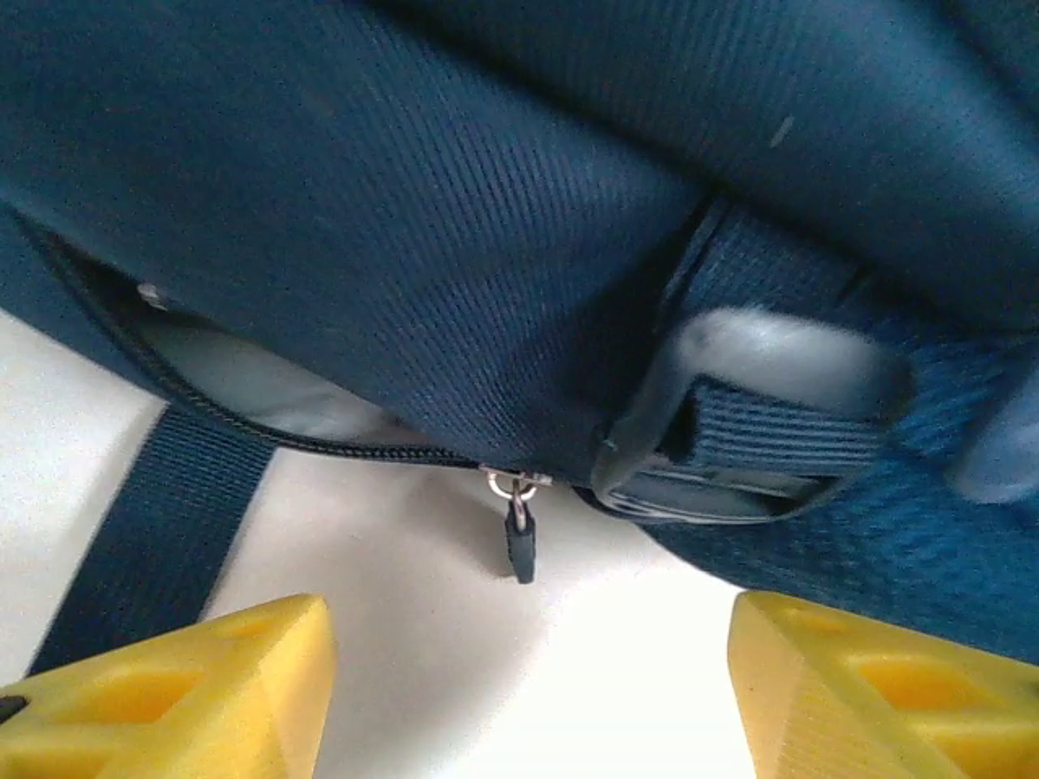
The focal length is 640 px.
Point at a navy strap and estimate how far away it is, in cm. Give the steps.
Pixel: (155, 520)
Opposite edges: (95, 532), (212, 590)
Apparent size = sqrt((212 - 95)^2 + (590 - 532)^2) = 131 px
Real size: about 2.5 cm
Distance = focal length * real size / apparent size = 640 * 2.5 / 131 = 12.2 cm
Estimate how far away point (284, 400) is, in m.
0.109
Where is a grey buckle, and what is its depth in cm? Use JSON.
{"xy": [780, 349], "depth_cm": 7.0}
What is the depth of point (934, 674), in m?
0.070
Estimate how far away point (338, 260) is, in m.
0.068
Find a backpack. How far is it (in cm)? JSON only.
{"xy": [406, 195], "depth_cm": 6.3}
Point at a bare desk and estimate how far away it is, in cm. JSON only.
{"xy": [487, 666], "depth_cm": 14.1}
